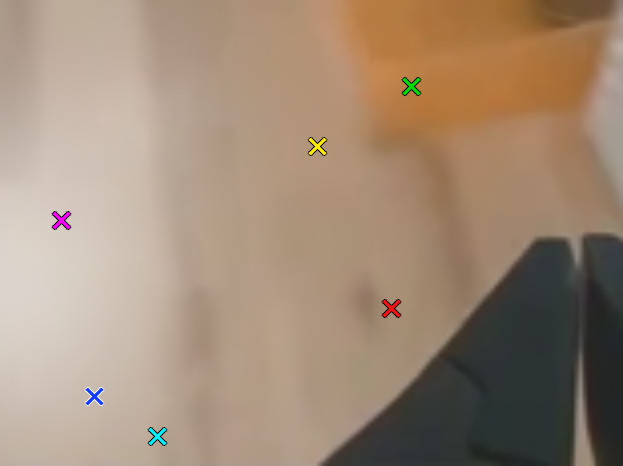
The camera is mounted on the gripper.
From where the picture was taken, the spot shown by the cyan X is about 0.377 m away.
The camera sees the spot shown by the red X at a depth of 0.389 m.
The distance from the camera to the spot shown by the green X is 0.382 m.
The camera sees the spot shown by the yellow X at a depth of 0.425 m.
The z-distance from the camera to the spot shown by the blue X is 0.386 m.
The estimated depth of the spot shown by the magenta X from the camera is 0.421 m.
